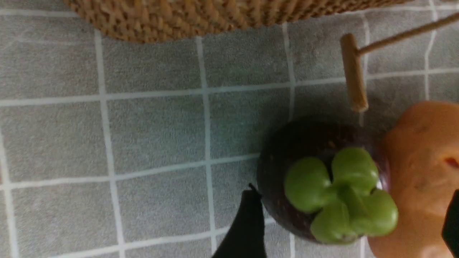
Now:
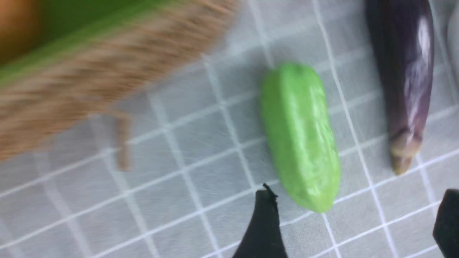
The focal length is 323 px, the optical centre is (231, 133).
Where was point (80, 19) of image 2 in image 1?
out of view
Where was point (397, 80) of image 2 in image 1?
out of view
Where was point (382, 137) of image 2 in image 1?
out of view
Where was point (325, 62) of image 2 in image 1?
out of view
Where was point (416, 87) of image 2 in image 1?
out of view
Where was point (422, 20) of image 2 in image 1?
out of view
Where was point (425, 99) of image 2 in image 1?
out of view
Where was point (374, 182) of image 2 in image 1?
out of view
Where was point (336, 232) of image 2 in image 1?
out of view
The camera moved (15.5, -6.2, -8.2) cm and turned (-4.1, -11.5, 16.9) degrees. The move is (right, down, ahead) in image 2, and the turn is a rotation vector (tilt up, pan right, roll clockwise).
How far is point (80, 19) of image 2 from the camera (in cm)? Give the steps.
Same point in image 1: out of view, so can't triangulate
Estimated depth ≈ 23.9 cm
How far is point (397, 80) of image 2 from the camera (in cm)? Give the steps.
Same point in image 1: out of view, so can't triangulate
Estimated depth ≈ 24.8 cm
